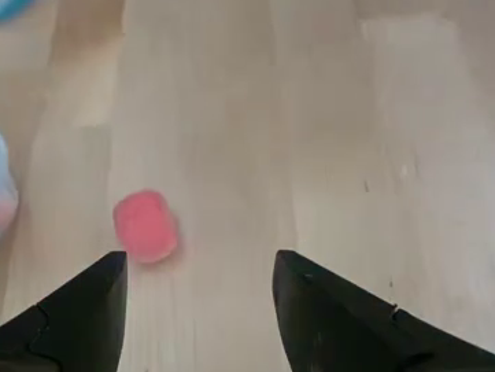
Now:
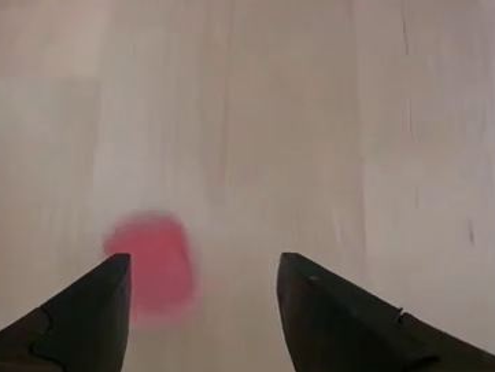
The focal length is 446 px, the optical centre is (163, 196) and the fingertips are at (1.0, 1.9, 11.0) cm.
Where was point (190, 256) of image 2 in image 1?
[170, 217]
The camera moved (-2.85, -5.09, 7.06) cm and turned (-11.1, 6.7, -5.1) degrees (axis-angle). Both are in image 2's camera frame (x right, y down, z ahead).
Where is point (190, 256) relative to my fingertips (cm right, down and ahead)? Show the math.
In image 1: (170, 217)
Lens distortion: small
Corrected for the turn = (170, 217) rotated by (11.1, -6.7, 5.1) degrees = (119, 128)
Disparity in y = 128 − 256 = -128 px
Pixels from centre = 128 − 196 = -68 px
Depth = (focal length × move down − pixels from centre × move ahead) / disparity = (446 × (-5.09) − (-68) × 7.06) / (-128) = (-2270.14 − (-480.08)) / (-128) = -1790.06 / (-128) = 14.0 cm
Right of the camera = (x − centre x) × depth / focal length = (190 − 163) × 14.0 / 446 = 0.8 cm
Down from the camera = (y − centre y) × depth / focal length = (256 − 196) × 14.0 / 446 = 1.9 cm
Offset = (right, down, depth) − fingertips = (0.8, 1.9, 14.0) − (1.0, 1.9, 11.0) = (-0.2, 0.0, 3.0) cm
If I closed now, would that point be between the fingertips? no
